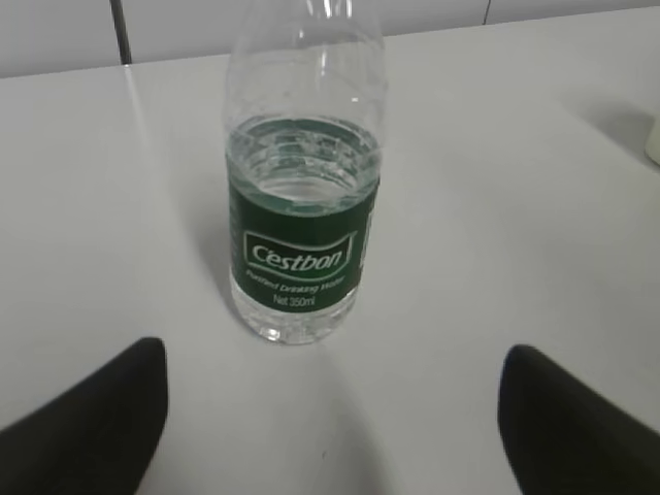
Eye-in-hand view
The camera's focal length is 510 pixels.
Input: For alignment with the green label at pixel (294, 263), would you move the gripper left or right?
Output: left
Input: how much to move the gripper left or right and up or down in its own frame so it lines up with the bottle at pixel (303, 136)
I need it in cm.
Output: left: 1.3 and up: 4.1
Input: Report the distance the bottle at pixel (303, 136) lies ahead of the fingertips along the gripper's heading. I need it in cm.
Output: 8.8
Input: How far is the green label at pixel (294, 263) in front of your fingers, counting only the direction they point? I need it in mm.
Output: 68
